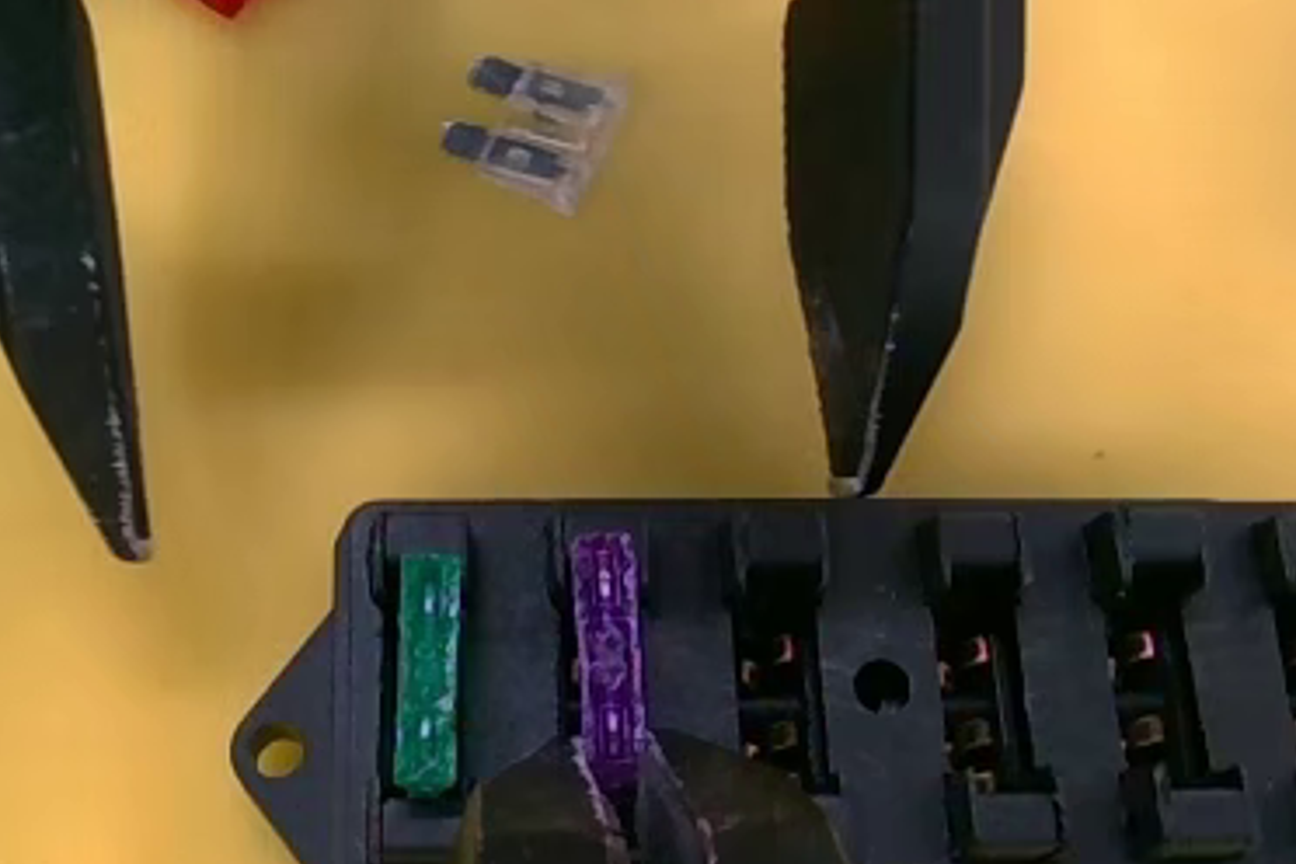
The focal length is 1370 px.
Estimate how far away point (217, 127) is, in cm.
16.6
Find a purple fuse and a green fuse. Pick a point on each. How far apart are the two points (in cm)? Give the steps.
Purple fuse: at (607, 576), depth ≈ 11.6 cm
Green fuse: at (430, 656), depth ≈ 12.1 cm
Gap across the image ≈ 1.7 cm
Depth gap = 12.1 - 11.6 = 0.5 cm
Distance = sqrt(gap across the image^2 + depth gap^2) = sqrt(1.7^2 + 0.5^2) = 1.8 cm
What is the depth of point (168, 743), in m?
0.14
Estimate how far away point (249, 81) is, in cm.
16.8
